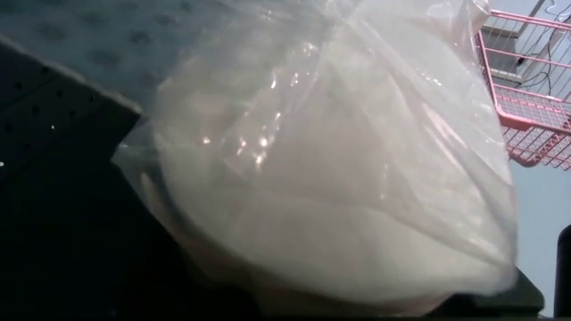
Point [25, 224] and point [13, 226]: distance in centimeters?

0.8

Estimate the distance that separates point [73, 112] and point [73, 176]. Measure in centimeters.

7.4

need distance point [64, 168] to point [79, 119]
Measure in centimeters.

5.9

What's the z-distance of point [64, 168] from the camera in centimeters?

26.4

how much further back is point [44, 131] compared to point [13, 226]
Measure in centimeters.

3.8

